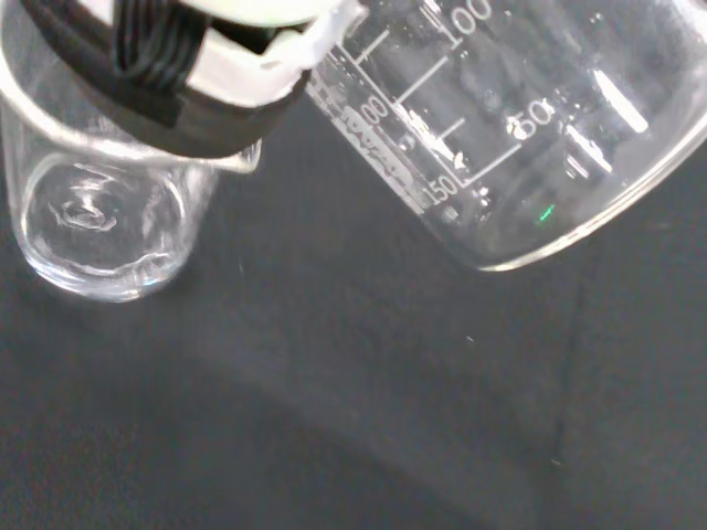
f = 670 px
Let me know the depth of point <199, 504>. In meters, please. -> Roughly 0.231 meters.
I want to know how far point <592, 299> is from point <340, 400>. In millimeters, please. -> roughly 153 millimeters
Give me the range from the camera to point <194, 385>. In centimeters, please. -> The depth is 24.8 centimeters.
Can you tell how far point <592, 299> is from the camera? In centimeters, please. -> Its depth is about 34.5 centimeters.
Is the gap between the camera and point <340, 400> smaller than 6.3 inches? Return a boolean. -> False
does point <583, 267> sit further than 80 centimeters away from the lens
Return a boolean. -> False
